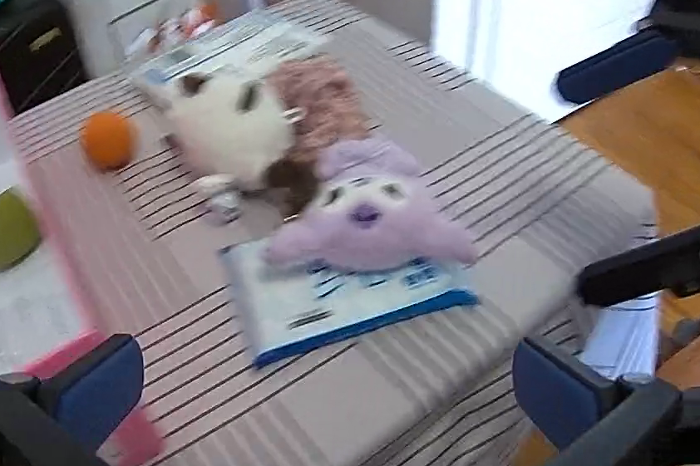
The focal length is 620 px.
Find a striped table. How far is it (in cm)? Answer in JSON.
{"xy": [319, 401], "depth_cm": 30.0}
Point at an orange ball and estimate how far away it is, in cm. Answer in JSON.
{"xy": [109, 139], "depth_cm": 41.8}
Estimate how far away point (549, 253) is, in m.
0.36
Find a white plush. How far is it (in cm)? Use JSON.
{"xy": [228, 119], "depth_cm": 37.2}
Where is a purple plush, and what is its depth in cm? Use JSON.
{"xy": [369, 223], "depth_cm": 32.4}
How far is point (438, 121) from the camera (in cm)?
45.8
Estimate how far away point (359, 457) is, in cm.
27.8
